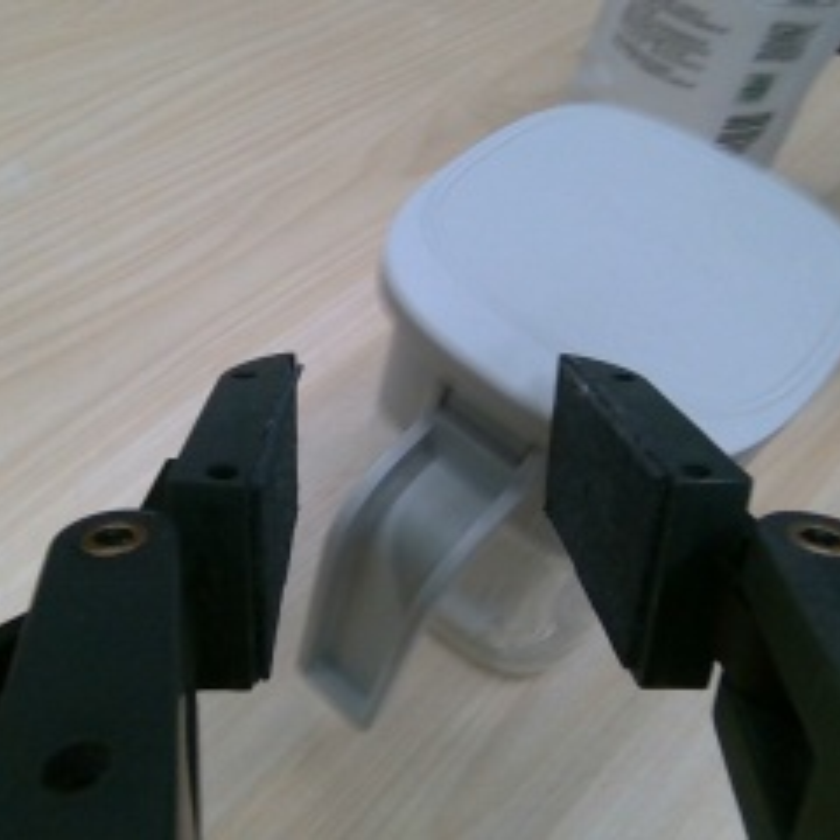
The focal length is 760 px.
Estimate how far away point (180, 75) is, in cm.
35.6
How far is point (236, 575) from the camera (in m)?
0.081
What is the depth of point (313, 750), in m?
0.186
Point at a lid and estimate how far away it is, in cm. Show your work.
Pixel: (596, 239)
Opposite edges: (424, 186), (825, 377)
Apparent span = √((825 − 424)² + (377 − 186)²) = 444 px
Physical span ≈ 7.6 cm
Distance from the camera = focal length × physical span ÷ apparent span = 760 × 7.6 ÷ 444 = 13.0 cm
